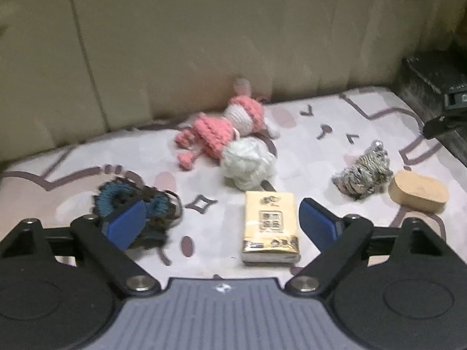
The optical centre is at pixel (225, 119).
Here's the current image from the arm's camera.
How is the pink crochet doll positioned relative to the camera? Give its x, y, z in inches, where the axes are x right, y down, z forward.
(-0.6, -0.1, 13.2)
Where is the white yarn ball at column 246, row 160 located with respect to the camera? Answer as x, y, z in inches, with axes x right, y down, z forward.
(1.1, 1.0, 11.7)
